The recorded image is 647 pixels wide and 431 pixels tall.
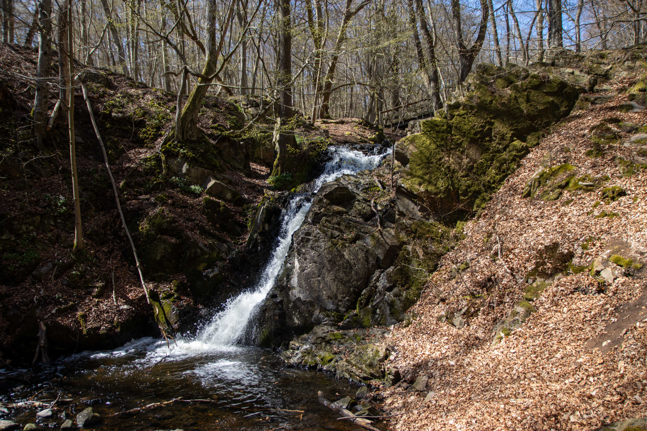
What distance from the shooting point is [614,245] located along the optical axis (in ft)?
14.9

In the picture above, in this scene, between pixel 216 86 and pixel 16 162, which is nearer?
pixel 16 162

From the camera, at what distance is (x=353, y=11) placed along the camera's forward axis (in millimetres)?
13836

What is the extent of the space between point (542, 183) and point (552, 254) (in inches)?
82.5

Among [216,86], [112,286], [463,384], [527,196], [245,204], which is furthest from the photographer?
[216,86]

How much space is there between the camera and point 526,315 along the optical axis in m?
4.72

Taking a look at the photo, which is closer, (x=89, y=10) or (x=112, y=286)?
(x=112, y=286)

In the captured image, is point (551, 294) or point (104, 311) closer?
point (551, 294)

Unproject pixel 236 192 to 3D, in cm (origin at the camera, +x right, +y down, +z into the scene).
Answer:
(-302, -79, 1130)

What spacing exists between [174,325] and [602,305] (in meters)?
8.48

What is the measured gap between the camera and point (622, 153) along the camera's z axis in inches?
234

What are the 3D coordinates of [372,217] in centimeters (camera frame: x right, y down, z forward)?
(133, 6, 879)

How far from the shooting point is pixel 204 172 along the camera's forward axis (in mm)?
11164

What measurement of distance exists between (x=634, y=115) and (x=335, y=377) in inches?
314

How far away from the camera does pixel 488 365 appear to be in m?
4.45

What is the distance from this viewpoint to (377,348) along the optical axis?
5969mm

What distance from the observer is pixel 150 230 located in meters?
9.20

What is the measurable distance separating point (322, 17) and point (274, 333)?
17.0 metres

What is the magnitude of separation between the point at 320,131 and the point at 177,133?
6.81 meters

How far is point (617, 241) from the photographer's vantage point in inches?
180

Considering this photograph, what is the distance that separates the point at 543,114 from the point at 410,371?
667 centimetres

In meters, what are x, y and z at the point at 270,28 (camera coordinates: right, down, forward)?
(-1.79, -6.39, 11.11)

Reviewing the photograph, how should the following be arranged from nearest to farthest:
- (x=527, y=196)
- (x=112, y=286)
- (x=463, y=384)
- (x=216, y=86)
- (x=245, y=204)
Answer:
(x=463, y=384) → (x=527, y=196) → (x=112, y=286) → (x=245, y=204) → (x=216, y=86)
